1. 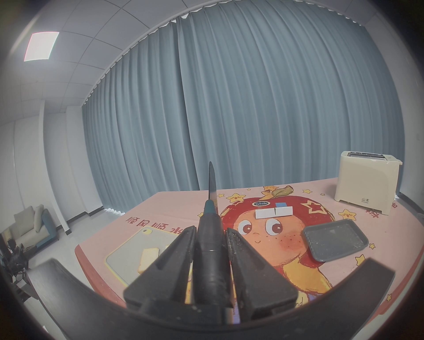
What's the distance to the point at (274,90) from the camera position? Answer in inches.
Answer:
About 30.4in.
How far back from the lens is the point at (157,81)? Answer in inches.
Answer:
About 40.7in.
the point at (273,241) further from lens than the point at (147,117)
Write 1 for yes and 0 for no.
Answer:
0
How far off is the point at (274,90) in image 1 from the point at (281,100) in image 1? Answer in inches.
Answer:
About 4.2in.
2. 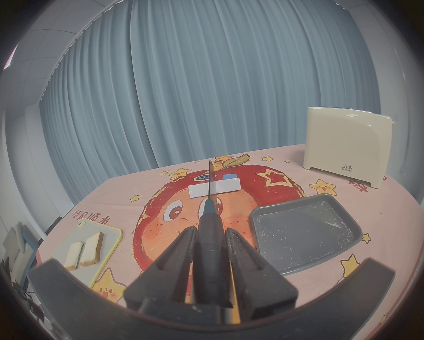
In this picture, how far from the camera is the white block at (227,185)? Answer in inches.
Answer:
About 9.7in.
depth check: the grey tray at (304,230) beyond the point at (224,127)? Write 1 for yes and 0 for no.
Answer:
0
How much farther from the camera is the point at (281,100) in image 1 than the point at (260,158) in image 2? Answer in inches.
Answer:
16.1in.
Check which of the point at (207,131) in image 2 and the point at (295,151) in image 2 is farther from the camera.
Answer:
The point at (207,131) in image 2.
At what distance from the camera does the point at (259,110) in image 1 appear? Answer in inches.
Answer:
About 34.1in.
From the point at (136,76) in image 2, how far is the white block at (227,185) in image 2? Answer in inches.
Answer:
About 43.9in.
